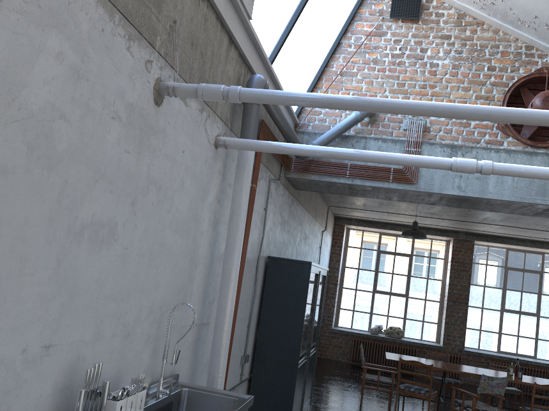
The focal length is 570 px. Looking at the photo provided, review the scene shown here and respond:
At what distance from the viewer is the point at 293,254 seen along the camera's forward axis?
31.0ft

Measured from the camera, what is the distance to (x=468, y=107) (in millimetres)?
3086

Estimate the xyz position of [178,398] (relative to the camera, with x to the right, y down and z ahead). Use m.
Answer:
(-0.70, 1.41, 4.15)

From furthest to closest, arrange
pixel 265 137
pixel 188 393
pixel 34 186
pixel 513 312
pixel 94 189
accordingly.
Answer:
pixel 513 312
pixel 265 137
pixel 188 393
pixel 94 189
pixel 34 186

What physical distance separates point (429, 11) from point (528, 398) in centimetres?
1021

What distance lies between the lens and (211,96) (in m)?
3.37

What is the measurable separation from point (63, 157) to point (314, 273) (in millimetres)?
5506

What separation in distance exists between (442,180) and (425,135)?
67cm

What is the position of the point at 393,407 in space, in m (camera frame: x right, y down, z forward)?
(2.16, 3.67, 10.38)

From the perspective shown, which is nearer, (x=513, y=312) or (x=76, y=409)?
(x=76, y=409)

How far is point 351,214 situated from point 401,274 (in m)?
2.63

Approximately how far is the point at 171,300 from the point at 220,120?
1564 mm

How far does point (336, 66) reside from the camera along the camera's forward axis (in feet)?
26.4

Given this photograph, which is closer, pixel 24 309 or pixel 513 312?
pixel 24 309

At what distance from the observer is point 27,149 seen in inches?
90.7

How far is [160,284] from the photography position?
3882 millimetres

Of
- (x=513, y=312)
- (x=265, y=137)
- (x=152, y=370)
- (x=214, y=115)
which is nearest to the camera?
(x=152, y=370)

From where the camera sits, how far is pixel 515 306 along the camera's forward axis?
15564 mm

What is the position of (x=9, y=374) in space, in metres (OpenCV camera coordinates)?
(-1.11, 0.71, 2.36)

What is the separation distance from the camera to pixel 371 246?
16.5m

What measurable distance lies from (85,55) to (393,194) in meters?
6.05

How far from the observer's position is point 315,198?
11345mm

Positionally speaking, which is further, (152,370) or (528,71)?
(528,71)
